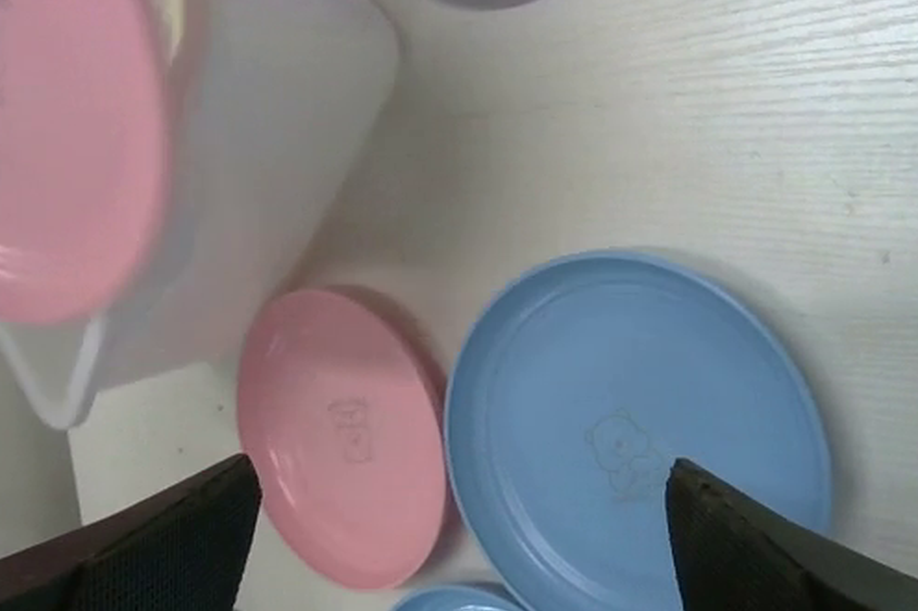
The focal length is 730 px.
> What's the sideways correction so the jaws line up with the white plastic bin seen at (x=269, y=160)? A rough figure will do. Tell me briefly.
Around 106 millimetres to the left.
> What's the sideways correction so the jaws line up with the pink plate seen at (x=12, y=124)? A rough figure will do. Tell me briefly.
Around 173 millimetres to the left.
> How far from the camera would you say the pink plate seen at (x=12, y=124) is? A rough figure will do. Answer in a sentence.
I'd estimate 266 millimetres.
> Would the hand remain short of the white plastic bin seen at (x=269, y=160) following a 200 millimetres forward move along its axis? (Y/N)
Y
